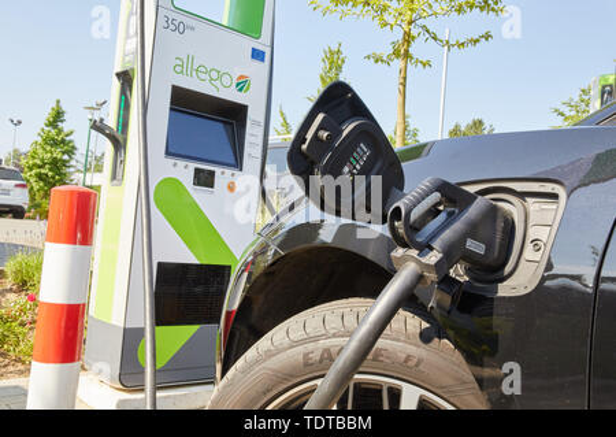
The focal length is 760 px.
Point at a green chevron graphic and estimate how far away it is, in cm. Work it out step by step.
Pixel: (196, 244)
Opposite edges: (163, 366), (185, 186)
Apparent span = √((185 − 163)² + (366 − 186)²) = 181 px
True span ≈ 93.7 cm
Distance from the camera = focal length × true span / apparent span = 760 × 93.7 / 181 = 393.4 cm
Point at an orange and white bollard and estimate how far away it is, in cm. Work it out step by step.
Pixel: (63, 299)
Opposite edges: (49, 408), (74, 186)
Apparent span = √((74 − 49)² + (408 − 186)²) = 223 px
True span ≈ 71.1 cm
Distance from the camera = focal length × true span / apparent span = 760 × 71.1 / 223 = 242.3 cm
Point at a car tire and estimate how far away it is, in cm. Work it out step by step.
Pixel: (321, 348)
Opposite edges: (225, 376), (460, 356)
Apparent span = √((460 − 225)² + (376 − 356)²) = 236 px
True span ≈ 59.7 cm
Distance from the camera = focal length × true span / apparent span = 760 × 59.7 / 236 = 192.3 cm
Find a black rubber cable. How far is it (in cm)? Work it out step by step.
Pixel: (366, 337)
Opposite edges: (315, 408), (415, 265)
Apparent span = √((415 − 315)² + (408 − 265)²) = 174 px
True span ≈ 38.6 cm
Distance from the camera = focal length × true span / apparent span = 760 × 38.6 / 174 = 168.6 cm
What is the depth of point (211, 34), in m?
3.957
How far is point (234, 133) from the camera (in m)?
4.267
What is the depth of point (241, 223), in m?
4.218
